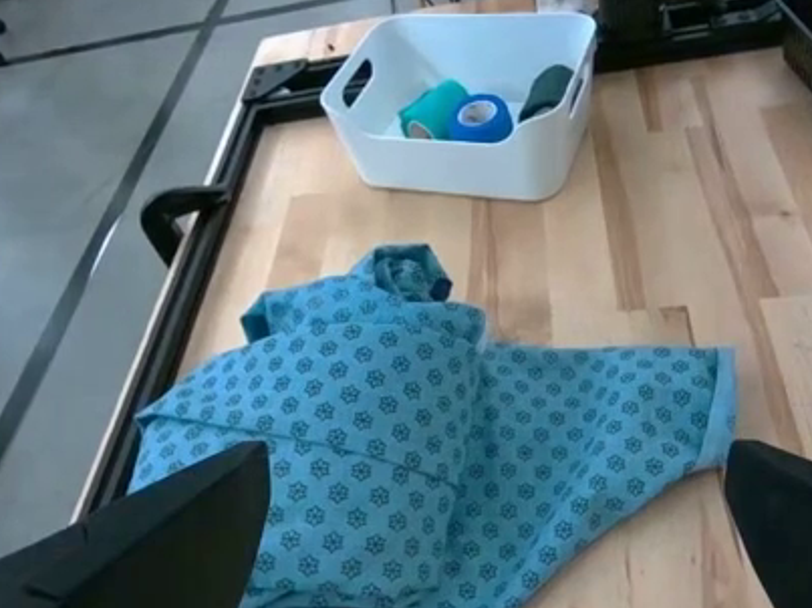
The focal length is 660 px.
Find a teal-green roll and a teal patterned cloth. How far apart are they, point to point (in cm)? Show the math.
Teal-green roll: pixel (438, 113), depth ≈ 51.5 cm
Teal patterned cloth: pixel (438, 466), depth ≈ 33.1 cm
Gap across the image ≈ 24.6 cm
Depth gap = 51.5 − 33.1 = 18.4 cm
Distance = √(gap across the image² + depth gap²) = √(24.6² + 18.4²) = 30.7 cm
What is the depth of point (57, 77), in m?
2.726
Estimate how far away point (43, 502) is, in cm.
144.6
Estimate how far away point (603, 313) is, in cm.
42.5
